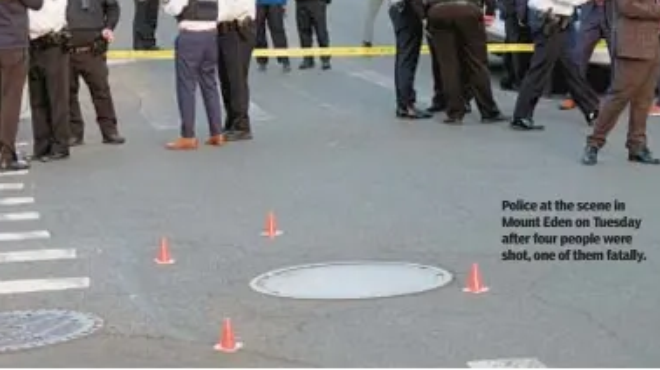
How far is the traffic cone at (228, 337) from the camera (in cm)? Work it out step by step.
Endpoints: (228, 317), (228, 352)
Physical size ≈ 15.4 cm
Apparent size = 352 - 317 = 35 px
Focal length ≈ 1380 px
Distance = focal length * physical size / apparent size = 1380 * 15.4 / 35 = 607.2 cm
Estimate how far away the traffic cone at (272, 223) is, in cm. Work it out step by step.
Endpoints: (272, 211), (272, 238)
Physical size ≈ 16.2 cm
Apparent size = 238 - 211 = 27 px
Distance = focal length * physical size / apparent size = 1380 * 16.2 / 27 = 828.0 cm
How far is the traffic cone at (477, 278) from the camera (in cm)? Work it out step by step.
Endpoints: (475, 263), (475, 293)
Physical size ≈ 15.4 cm
Apparent size = 293 - 263 = 30 px
Distance = focal length * physical size / apparent size = 1380 * 15.4 / 30 = 708.4 cm
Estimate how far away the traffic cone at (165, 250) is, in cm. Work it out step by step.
Endpoints: (164, 236), (164, 264)
Physical size ≈ 15.8 cm
Apparent size = 264 - 236 = 28 px
Distance = focal length * physical size / apparent size = 1380 * 15.8 / 28 = 778.7 cm
